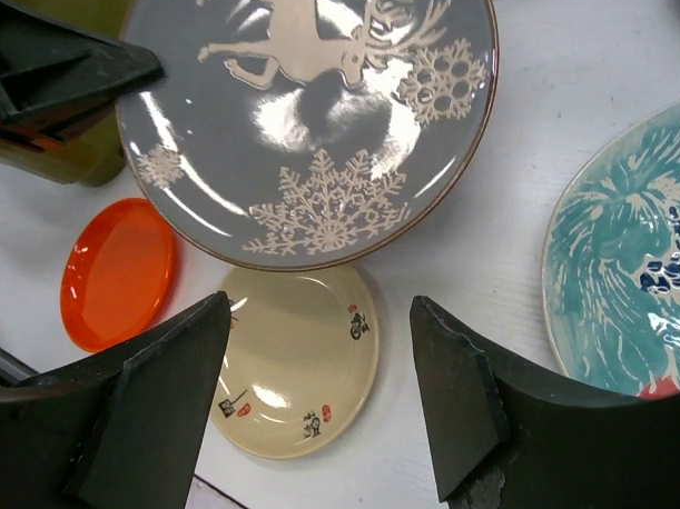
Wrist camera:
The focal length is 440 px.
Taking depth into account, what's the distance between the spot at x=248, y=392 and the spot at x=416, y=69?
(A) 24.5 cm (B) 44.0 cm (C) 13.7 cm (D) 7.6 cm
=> A
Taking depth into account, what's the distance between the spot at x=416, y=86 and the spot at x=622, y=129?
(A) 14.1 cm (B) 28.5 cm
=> A
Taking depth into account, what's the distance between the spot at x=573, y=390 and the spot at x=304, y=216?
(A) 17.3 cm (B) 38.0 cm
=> A
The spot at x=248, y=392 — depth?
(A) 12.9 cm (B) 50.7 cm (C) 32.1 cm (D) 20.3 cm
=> C
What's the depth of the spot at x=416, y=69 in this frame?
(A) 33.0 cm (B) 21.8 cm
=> B
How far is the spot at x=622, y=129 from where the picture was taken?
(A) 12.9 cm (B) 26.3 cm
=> B
